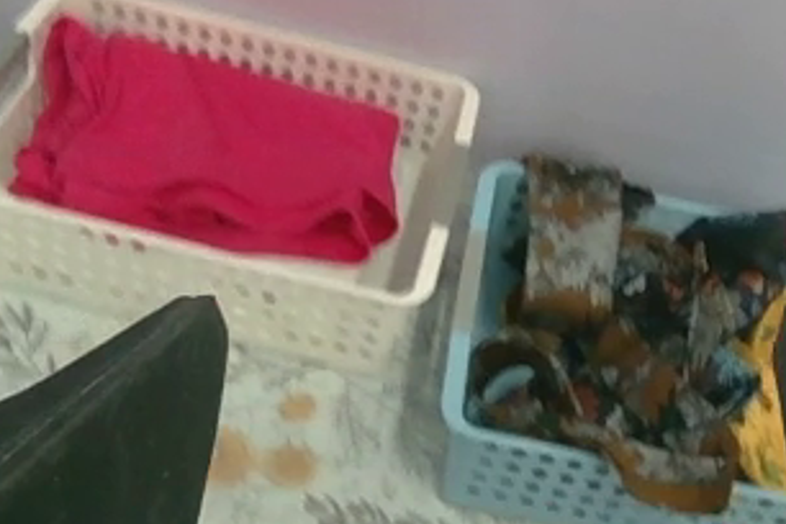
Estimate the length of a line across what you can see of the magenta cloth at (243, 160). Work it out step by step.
True size ≈ 23.0 cm
Edge pixels: (46, 108), (394, 200)
Apparent size = √((394 − 46)² + (200 − 108)²) = 360 px
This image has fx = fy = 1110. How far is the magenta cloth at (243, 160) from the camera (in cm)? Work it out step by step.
Distance = focal length × true size / apparent size = 1110 × 23.0 / 360 = 70.9 cm
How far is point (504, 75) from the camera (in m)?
0.754
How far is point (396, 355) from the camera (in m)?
0.678
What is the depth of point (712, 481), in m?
0.524
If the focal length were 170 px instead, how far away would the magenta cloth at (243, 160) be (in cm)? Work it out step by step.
Distance = focal length × true size / apparent size = 170 × 23.0 / 360 = 10.9 cm
